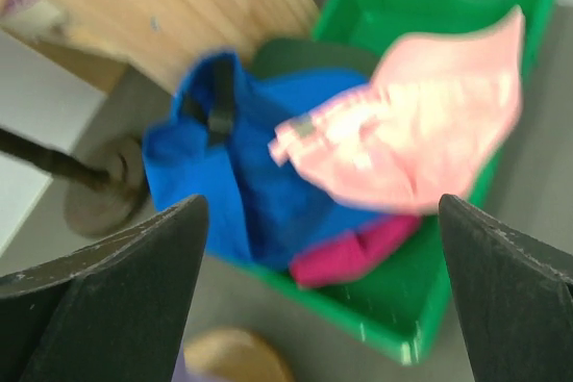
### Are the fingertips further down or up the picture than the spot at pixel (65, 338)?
Up

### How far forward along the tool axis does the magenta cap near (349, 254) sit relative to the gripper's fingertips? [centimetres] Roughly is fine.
8

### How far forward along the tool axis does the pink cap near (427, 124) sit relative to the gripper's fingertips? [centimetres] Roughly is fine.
20

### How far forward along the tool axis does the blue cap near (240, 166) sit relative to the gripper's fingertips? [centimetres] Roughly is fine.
15

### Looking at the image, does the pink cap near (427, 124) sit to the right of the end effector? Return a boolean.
True

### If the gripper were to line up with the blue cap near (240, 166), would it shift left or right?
left

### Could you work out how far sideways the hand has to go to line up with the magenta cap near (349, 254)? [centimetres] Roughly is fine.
right by 2

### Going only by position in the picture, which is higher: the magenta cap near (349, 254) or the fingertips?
The fingertips

